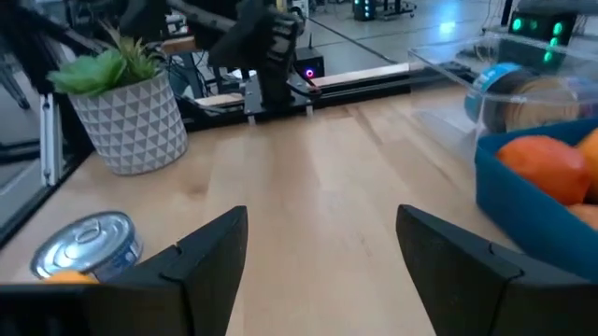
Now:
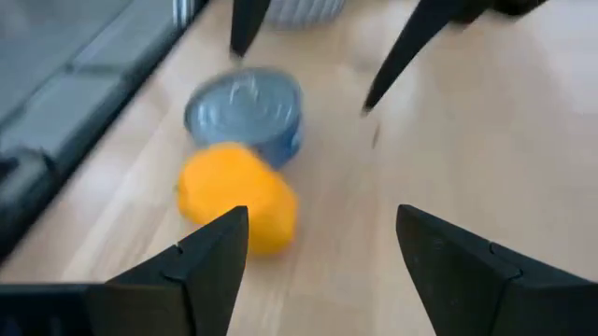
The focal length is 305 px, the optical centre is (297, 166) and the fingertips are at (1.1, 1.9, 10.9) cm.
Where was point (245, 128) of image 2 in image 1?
[85, 257]
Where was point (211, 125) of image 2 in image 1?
[54, 265]
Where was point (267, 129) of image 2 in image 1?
[102, 253]
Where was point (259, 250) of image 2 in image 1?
out of view
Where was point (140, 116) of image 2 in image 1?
out of view
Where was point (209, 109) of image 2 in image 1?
[55, 252]
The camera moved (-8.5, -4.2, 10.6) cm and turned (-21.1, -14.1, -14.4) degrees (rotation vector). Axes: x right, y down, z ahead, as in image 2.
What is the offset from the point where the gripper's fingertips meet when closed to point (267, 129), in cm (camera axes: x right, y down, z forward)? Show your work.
Same point in image 1: (102, 253)
Lens distortion: small
With the camera's turn undone = (102, 253) rotated by (21.1, 14.1, 14.4) degrees = (196, 100)
Parallax in x = 196 - 267 = -71 px
Pixels from centre = 196 - 297 = -101 px
Depth = (focal length * move right - pixels from centre * move ahead) / parallax = (305 * (-8.5) - (-101) * 10.6) / (-71) = (-2592.5 - (-1070.6)) / (-71) = -1521.9 / (-71) = 21.4 cm
Right of the camera = (x - centre x) * depth / focal length = (267 - 297) * 21.4 / 305 = -2.1 cm
Down from the camera = (y - centre y) * depth / focal length = (129 - 166) * 21.4 / 305 = -2.6 cm
From the fingertips = (right, down, depth) - fingertips = (-2.1, -2.6, 21.4) - (1.1, 1.9, 10.9) = (-3.2, -4.5, 10.5) cm
Between the fingers? no
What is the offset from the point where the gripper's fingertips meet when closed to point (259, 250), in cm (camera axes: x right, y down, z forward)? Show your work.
Same point in image 1: out of view, so can't triangulate
Depth by eye ~ 16.3 cm
Right of the camera = (x - centre x) * depth / focal length = (259 - 297) * 16.3 / 305 = -2.0 cm
Down from the camera = (y - centre y) * depth / focal length = (250 - 166) * 16.3 / 305 = 4.5 cm
From the fingertips = (right, down, depth) - fingertips = (-2.0, 4.5, 16.3) - (1.1, 1.9, 10.9) = (-3.1, 2.6, 5.4) cm
Between the fingers? no
